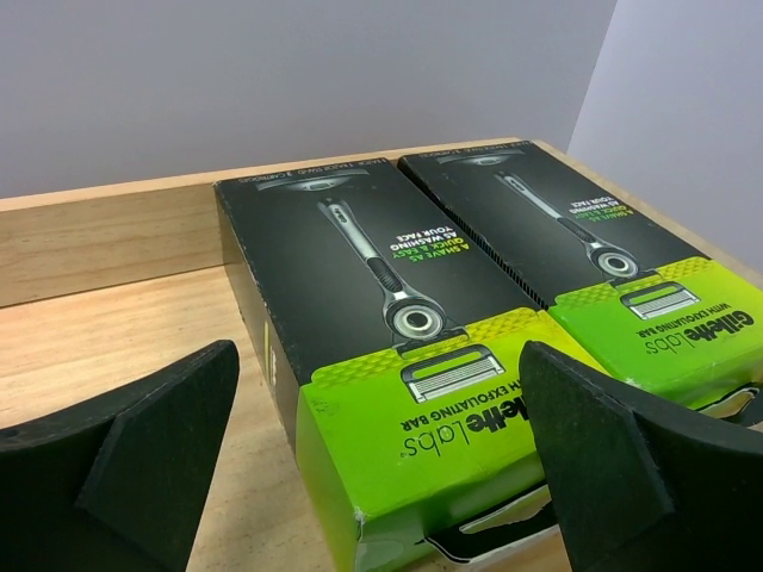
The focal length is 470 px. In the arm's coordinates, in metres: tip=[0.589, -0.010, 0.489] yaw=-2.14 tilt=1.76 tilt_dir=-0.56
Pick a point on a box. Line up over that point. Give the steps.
Box: pixel (669, 321)
Going straight down, the gripper lands at: (369, 359)
Offset right in the image ~ 0.117 m
Offset up in the image ~ 0.027 m
Image right, in the arm's axes = (cos(yaw), sin(yaw)) = (cos(-2.14), sin(-2.14)) = (-0.539, -0.842)
Image up, in the arm's axes = (-sin(yaw), cos(yaw)) = (0.842, -0.539)
Move = offset right * image right + offset up * image up = 0.117 * (-0.539, -0.842) + 0.027 * (0.842, -0.539) = (-0.040, -0.113) m
New position = tip + move = (0.589, -0.010) + (-0.040, -0.113) = (0.549, -0.123) m
Length of the move = sqrt((-0.040)**2 + (-0.113)**2) = 0.120 m
Lined up to begin with (within 0.02 m)? 0.120 >= 0.02, so no
